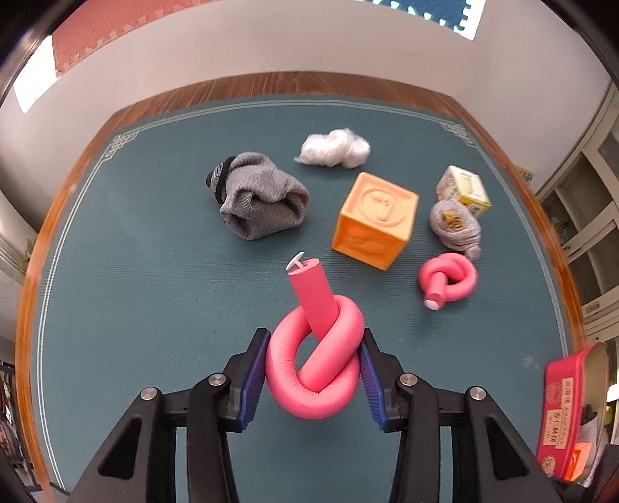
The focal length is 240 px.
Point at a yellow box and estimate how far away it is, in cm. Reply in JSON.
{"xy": [459, 184], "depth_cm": 21.3}
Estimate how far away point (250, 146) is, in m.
0.276
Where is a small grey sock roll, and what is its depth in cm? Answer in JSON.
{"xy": [261, 199], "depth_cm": 18.0}
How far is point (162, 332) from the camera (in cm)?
17.3
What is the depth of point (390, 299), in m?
0.201
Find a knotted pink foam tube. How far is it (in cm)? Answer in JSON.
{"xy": [325, 383], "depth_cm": 9.5}
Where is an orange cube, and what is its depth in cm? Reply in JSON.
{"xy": [377, 213], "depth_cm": 17.5}
